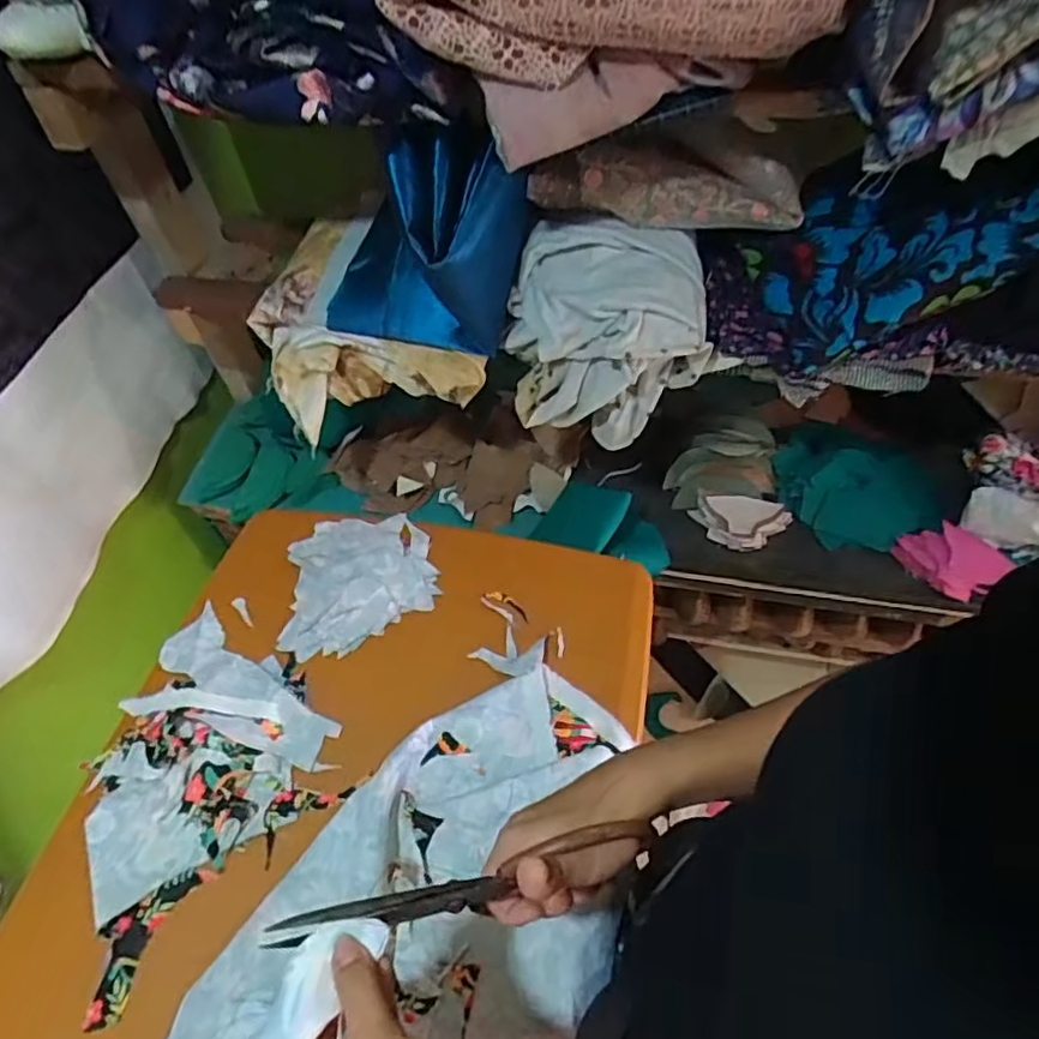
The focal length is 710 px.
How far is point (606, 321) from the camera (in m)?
0.631
